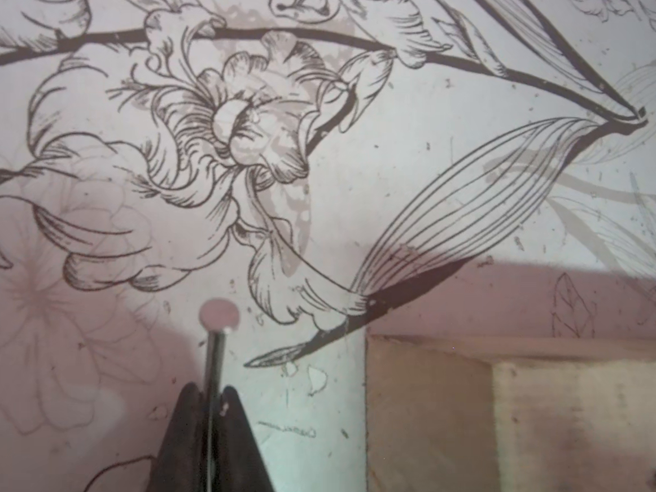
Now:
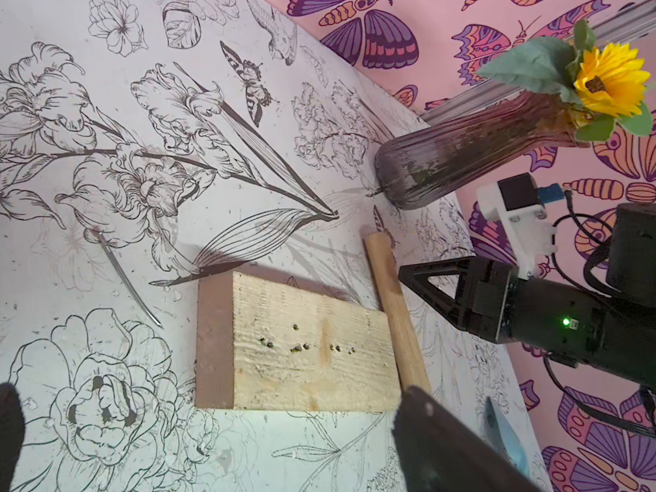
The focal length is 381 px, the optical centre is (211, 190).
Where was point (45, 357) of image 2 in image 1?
out of view
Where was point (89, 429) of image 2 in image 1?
out of view
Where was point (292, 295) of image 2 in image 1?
[641, 388]
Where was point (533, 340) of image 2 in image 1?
out of view
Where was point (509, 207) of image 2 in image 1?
out of view
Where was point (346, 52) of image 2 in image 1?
out of view
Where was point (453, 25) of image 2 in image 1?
out of view
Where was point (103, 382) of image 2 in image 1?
out of view
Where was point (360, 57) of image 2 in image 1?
out of view
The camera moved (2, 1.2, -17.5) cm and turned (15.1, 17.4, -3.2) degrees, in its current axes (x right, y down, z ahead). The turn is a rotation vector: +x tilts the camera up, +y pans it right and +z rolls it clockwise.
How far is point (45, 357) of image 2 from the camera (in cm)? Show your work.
Match in image 1: out of view, so can't triangulate
Depth ~ 20.9 cm
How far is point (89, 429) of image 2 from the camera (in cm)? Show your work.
Match in image 1: out of view, so can't triangulate
Depth ~ 21.0 cm
